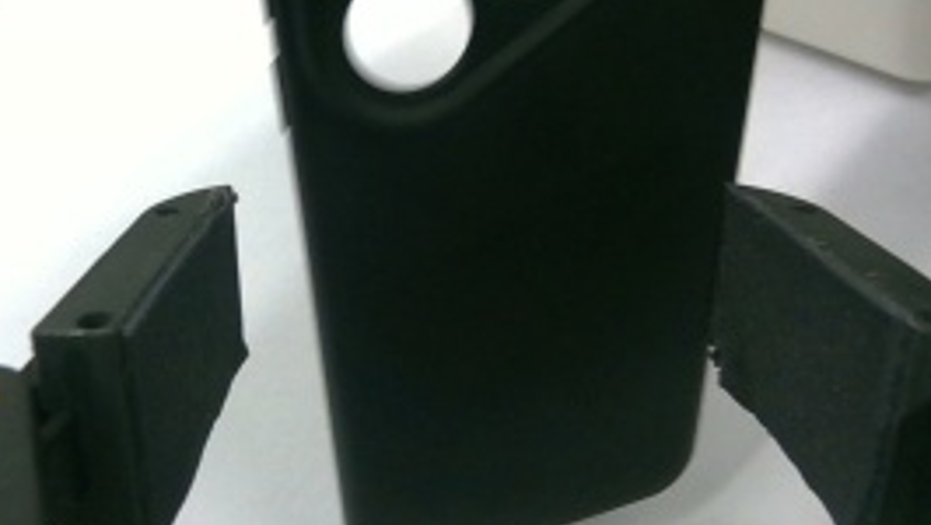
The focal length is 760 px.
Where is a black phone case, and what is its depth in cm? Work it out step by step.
Position in the image: (512, 190)
Endpoints: (297, 185), (741, 122)
Size in the image = sqrt((741 - 297)^2 + (185 - 122)^2) = 448 px
True size ≈ 7.6 cm
Distance from the camera = focal length * true size / size in the image = 760 * 7.6 / 448 = 12.9 cm
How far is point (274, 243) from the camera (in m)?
0.252
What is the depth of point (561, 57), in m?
0.116
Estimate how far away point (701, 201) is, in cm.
13.5
